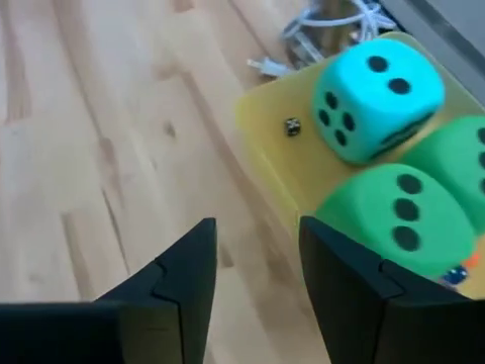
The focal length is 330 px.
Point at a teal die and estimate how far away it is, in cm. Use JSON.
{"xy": [380, 85], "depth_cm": 26.1}
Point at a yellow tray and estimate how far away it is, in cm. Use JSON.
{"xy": [301, 170], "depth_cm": 32.4}
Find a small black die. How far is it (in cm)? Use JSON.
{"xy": [292, 124], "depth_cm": 33.0}
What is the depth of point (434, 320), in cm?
4.6
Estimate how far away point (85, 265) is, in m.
0.291
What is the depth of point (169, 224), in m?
0.305
